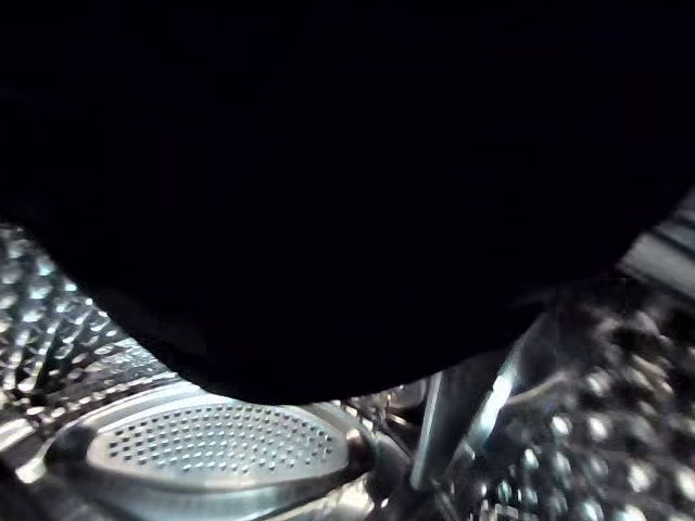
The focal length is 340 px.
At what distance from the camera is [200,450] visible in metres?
0.397

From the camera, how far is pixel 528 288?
0.252ft

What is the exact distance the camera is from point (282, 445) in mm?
412

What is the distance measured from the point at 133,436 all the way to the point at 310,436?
19.9 cm

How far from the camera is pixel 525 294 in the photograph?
78mm

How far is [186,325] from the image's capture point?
0.259 feet

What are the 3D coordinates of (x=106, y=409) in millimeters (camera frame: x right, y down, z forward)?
(-280, 145, 381)

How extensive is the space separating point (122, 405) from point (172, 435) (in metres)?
0.066

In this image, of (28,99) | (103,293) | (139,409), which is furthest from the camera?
(139,409)

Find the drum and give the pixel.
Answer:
(207,446)

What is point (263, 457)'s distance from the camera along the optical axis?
40.3 cm

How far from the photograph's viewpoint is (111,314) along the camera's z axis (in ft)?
0.263

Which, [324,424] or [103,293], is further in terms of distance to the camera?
[324,424]

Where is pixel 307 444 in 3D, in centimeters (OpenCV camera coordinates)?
(-5.8, 20.0, 41.3)

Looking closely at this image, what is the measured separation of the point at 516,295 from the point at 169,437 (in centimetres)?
44.1

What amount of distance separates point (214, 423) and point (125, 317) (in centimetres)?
39.2

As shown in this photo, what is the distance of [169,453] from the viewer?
38.7cm

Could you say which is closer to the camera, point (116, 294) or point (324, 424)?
point (116, 294)
